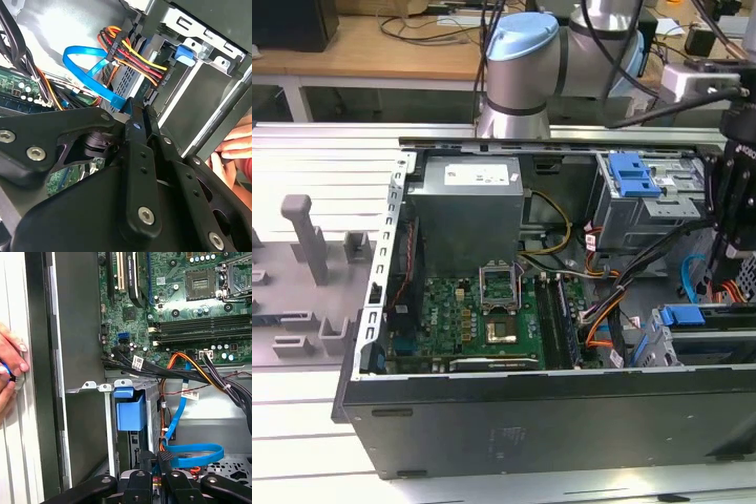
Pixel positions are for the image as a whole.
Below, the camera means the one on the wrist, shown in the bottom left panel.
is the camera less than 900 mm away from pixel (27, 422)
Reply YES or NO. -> YES
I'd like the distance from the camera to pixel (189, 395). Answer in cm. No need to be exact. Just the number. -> 27
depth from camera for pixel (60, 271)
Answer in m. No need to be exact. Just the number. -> 0.21
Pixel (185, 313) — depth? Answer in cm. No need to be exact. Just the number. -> 31
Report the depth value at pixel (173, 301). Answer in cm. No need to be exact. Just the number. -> 31
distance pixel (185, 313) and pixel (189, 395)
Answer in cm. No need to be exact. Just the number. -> 13
